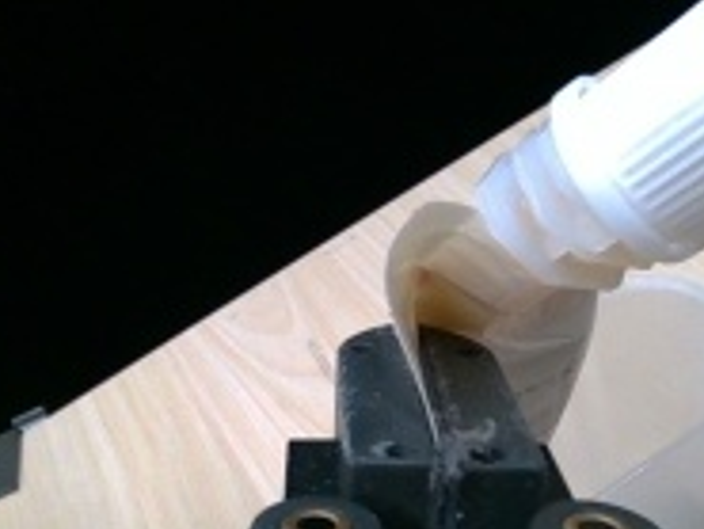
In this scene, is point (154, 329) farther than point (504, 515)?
Yes

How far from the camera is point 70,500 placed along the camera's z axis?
380mm

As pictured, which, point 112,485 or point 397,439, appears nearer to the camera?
point 397,439

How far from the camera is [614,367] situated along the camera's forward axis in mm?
242

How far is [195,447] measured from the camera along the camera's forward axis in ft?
1.241

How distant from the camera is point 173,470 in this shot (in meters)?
0.372

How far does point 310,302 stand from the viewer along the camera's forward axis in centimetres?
43.0

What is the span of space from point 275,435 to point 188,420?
5.3 cm

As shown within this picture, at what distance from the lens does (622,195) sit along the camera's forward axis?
81mm

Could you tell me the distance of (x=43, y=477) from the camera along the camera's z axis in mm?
399

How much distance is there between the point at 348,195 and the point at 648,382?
84.2 centimetres

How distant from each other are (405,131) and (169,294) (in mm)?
362

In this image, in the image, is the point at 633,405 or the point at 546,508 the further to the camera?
the point at 633,405

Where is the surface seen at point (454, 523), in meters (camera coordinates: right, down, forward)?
(0.009, 0.024, 0.074)

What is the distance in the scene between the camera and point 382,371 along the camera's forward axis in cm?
9.4

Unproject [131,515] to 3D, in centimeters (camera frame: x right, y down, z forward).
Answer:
(-9.9, 11.3, 36.1)

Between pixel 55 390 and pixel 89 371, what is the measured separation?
1.84 inches
